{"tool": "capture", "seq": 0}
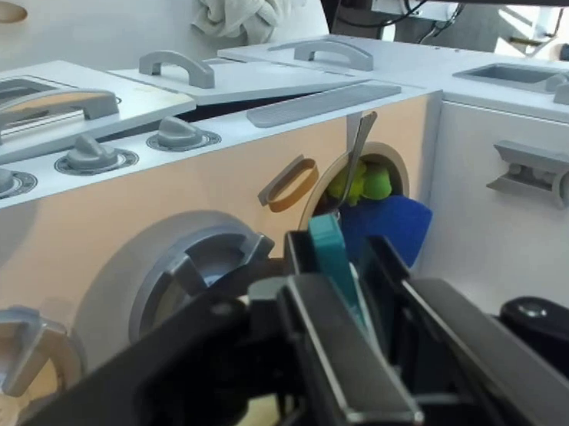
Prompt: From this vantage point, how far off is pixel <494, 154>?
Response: ~567 mm

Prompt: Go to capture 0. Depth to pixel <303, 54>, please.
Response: ~754 mm

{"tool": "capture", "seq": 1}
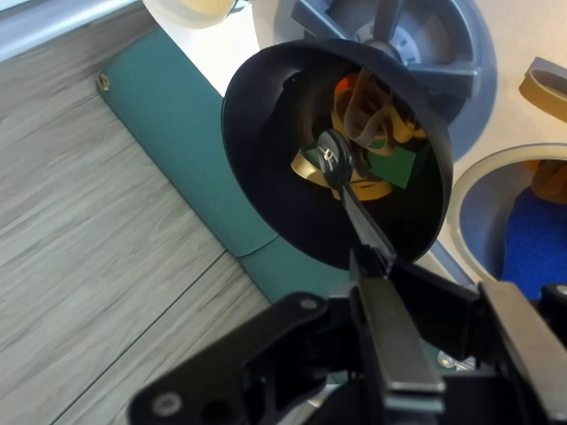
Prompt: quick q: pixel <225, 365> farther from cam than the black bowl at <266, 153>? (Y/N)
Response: N

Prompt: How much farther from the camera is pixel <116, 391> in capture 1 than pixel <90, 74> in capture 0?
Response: 758 mm

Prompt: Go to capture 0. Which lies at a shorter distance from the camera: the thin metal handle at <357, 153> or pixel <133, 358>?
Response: pixel <133, 358>

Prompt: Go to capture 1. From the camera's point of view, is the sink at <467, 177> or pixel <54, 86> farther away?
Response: pixel <54, 86>

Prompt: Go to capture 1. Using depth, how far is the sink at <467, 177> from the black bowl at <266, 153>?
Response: ~159 mm

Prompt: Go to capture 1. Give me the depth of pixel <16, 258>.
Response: ~1269 mm

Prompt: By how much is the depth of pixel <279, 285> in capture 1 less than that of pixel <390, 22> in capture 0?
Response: 519 mm

